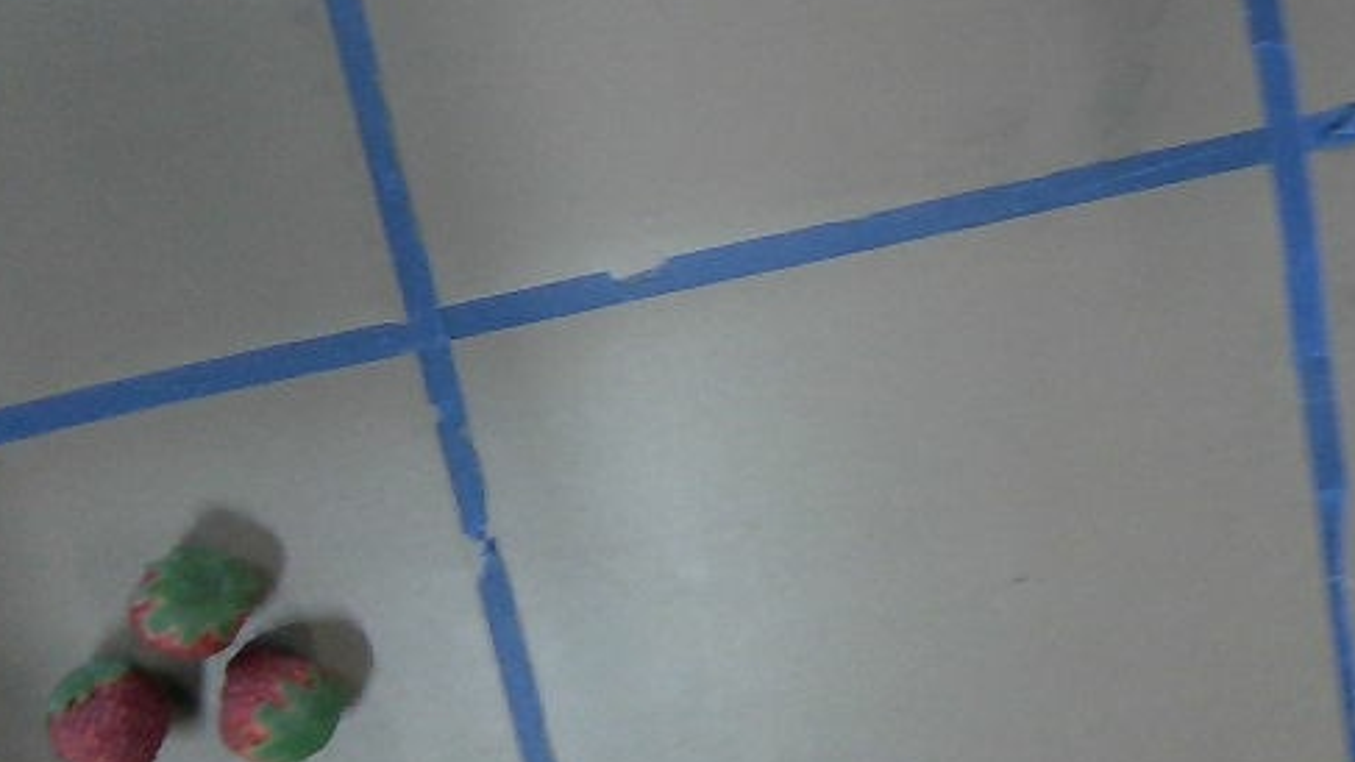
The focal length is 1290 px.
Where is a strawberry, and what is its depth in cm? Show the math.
Location: (107, 710)
Endpoints: (51, 702), (160, 747)
Apparent size = √((160 - 51)² + (747 - 702)²) = 118 px
Physical size ≈ 3.1 cm
Distance = focal length · physical size / apparent size = 1290 · 3.1 / 118 = 33.9 cm
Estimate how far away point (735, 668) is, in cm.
38.5
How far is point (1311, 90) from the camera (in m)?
0.354
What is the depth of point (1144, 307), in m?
0.365
